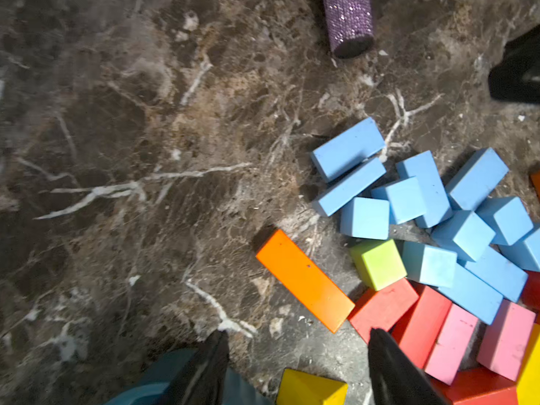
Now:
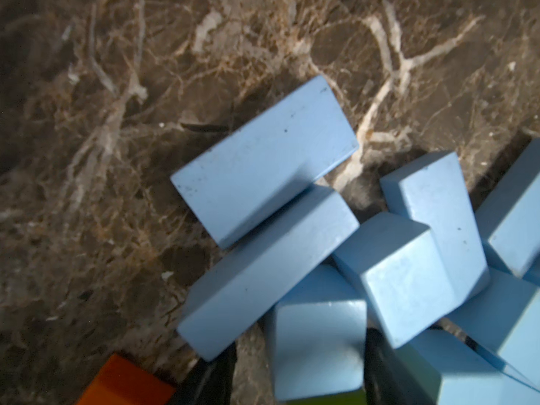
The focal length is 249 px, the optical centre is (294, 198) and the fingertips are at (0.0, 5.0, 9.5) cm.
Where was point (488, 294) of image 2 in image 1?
[451, 219]
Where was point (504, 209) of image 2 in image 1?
[457, 180]
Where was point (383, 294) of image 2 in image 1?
[394, 197]
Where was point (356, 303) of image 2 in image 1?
[385, 201]
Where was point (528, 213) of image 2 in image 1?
[471, 183]
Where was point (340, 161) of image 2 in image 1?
[377, 150]
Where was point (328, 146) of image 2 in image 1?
[372, 144]
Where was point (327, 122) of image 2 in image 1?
[372, 135]
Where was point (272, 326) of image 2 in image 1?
[350, 208]
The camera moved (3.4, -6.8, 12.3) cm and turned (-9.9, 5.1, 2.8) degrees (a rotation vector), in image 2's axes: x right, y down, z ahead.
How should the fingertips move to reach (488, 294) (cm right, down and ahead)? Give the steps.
Same point in image 1: (451, 219)
Lens distortion: small
Without the rotation = (451, 219) rotated by (9.9, -5.1, -2.8) degrees = (422, 169)
Parallax in y = 169 - 294 = -125 px
Pixels from centre = 169 - 198 = -29 px
Depth = (focal length · move down - pixels from centre · move ahead) / parallax = (249 · (-6.8) - (-29) · 12.3) / (-125) = (-1693.2 - (-356.7)) / (-125) = -1336.5 / (-125) = 10.7 cm
Right of the camera ≈ 8.4 cm
Down from the camera ≈ 3.8 cm
Offset = (right, down, depth) - fingertips = (8.4, 3.8, 10.7) - (0.0, 5.0, 9.5) = (8.4, -1.2, 1.2) cm
Would closing now pinch that exact spot? no
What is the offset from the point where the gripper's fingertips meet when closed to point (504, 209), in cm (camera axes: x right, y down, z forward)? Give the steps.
Same point in image 1: (457, 180)
Lens distortion: small
Without the rotation = (457, 180) rotated by (9.9, -5.1, -2.8) degrees = (429, 131)
Parallax in y = 131 - 209 = -78 px
Pixels from centre = 131 - 198 = -67 px
Depth = (focal length · move down - pixels from centre · move ahead) / parallax = (249 · (-6.8) - (-67) · 12.3) / (-78) = (-1693.2 - (-824.1)) / (-78) = -869.1 / (-78) = 11.1 cm
Right of the camera = (x - centre x) · depth / focal length = (504 - 294) · 11.1 / 249 = 9.4 cm
Down from the camera = (y - centre y) · depth / focal length = (209 - 198) · 11.1 / 249 = 0.5 cm
Offset = (right, down, depth) - fingertips = (9.4, 0.5, 11.1) - (0.0, 5.0, 9.5) = (9.4, -4.5, 1.6) cm
Would closing now pinch that exact spot? no
